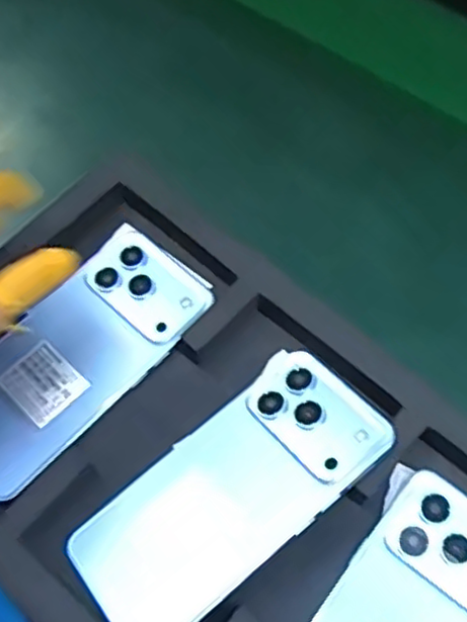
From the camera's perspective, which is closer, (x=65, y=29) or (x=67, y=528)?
(x=67, y=528)

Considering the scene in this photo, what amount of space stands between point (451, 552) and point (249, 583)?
10.2cm

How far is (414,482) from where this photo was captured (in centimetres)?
35.7

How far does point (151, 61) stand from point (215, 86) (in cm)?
5.0

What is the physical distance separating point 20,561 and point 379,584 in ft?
0.58

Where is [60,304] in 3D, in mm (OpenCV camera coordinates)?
(-103, -4, 406)

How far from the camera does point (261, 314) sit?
15.78 inches

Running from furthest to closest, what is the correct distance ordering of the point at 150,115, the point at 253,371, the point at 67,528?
the point at 150,115 > the point at 253,371 > the point at 67,528

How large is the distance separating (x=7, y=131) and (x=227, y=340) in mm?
245

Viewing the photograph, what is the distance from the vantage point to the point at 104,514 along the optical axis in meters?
0.35

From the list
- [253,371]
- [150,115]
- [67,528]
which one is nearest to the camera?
[67,528]

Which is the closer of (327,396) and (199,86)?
(327,396)

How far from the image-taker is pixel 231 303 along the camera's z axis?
38.7 centimetres

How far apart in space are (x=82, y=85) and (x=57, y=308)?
0.19 meters

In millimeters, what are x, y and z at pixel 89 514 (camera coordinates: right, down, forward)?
(-74, 104, 350)

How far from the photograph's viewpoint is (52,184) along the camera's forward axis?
0.49 m

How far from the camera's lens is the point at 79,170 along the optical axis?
1.617 feet

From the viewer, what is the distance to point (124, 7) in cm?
49.6

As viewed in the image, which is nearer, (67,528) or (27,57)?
(67,528)

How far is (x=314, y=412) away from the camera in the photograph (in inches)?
14.12

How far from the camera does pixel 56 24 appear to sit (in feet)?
1.67

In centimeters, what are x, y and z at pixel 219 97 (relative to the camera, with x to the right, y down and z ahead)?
(-1.1, -15.5, 49.2)

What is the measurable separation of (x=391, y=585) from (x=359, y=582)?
16mm
